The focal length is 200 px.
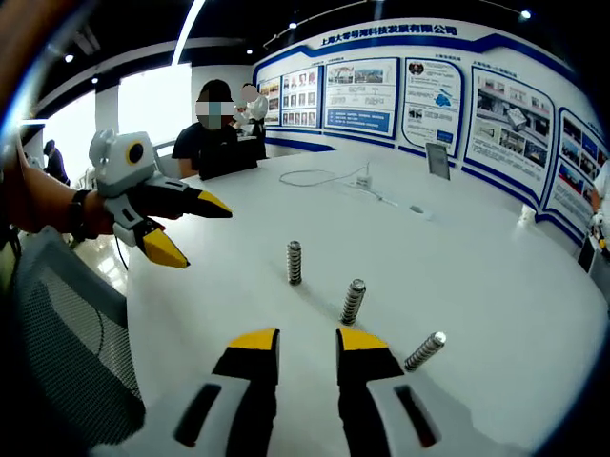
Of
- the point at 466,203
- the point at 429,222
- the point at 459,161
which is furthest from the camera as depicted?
the point at 459,161

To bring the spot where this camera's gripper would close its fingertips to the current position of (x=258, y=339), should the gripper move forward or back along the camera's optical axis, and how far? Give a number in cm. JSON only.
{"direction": "back", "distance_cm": 3.8}

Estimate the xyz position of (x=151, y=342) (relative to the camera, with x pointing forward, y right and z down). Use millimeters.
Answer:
(146, -174, 118)

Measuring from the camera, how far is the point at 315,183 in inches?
22.54

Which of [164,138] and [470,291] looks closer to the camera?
[470,291]

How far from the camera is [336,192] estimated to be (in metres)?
0.51

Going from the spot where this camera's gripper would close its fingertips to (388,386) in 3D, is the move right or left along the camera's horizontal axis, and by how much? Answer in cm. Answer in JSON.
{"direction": "right", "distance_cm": 2.4}

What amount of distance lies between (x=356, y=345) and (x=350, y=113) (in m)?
2.81

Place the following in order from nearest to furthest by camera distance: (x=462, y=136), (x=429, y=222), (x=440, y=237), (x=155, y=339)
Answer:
(x=155, y=339)
(x=440, y=237)
(x=429, y=222)
(x=462, y=136)

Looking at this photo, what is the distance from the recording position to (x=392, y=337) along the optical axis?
0.18 meters

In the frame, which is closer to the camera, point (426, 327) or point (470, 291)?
point (426, 327)

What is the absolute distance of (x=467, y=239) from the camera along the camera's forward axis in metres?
0.34

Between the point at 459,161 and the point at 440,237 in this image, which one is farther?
the point at 459,161

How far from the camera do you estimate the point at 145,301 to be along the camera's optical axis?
0.626 ft

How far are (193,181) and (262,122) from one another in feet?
7.28

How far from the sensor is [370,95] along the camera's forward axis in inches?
76.35

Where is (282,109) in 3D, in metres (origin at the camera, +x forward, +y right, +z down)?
(3.288, -0.498, -2.402)

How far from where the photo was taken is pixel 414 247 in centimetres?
31.4

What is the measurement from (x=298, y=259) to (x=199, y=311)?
133 mm

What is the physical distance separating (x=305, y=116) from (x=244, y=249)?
3.31 metres

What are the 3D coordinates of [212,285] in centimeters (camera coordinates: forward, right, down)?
(23.1, -12.4, 6.4)

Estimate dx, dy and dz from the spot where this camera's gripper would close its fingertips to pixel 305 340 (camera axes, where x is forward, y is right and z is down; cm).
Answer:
(5.2, -0.7, 4.1)

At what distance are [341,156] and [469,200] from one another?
25.74 inches

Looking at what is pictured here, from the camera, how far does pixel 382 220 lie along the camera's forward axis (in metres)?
0.39

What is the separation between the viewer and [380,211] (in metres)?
0.42

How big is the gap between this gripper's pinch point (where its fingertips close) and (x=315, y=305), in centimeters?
9.2

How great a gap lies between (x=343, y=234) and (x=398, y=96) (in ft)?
7.42
